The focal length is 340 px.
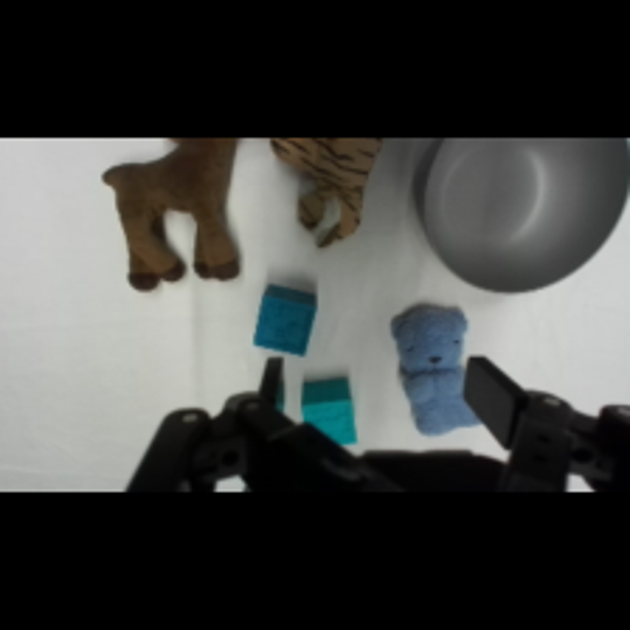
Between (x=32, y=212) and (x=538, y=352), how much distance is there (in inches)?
23.18

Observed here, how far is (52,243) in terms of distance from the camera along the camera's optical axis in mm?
372

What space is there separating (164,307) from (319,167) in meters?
0.234

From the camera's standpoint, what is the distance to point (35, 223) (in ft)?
1.200

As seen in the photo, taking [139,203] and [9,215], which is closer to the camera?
[139,203]

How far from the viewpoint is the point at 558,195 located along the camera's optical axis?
345mm

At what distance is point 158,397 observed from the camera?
425 millimetres

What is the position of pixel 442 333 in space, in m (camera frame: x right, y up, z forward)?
(0.131, -0.015, 0.352)

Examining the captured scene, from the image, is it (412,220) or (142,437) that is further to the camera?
(142,437)

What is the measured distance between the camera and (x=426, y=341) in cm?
35.3

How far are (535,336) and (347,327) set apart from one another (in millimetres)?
221

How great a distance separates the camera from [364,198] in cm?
35.7

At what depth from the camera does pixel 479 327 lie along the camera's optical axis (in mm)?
395

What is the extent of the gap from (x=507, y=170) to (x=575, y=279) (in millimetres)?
148

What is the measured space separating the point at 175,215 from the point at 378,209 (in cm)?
21.6

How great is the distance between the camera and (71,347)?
1.332ft

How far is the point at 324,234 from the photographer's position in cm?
36.5

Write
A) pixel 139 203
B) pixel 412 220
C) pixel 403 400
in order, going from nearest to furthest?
pixel 139 203 < pixel 412 220 < pixel 403 400

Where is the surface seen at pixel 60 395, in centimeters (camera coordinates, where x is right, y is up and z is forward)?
(-31.9, -9.5, 42.4)

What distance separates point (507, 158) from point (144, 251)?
370mm

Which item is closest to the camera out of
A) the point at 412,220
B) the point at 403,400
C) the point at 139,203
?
the point at 139,203

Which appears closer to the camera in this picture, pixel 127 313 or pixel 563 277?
pixel 563 277

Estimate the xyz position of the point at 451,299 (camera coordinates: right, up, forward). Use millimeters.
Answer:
(153, 22, 386)
